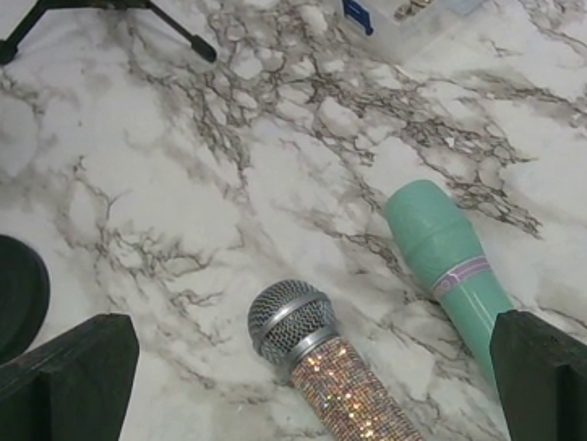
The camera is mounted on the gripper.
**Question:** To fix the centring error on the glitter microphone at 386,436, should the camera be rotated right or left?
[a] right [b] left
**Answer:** a

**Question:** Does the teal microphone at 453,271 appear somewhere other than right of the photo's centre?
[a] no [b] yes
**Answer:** a

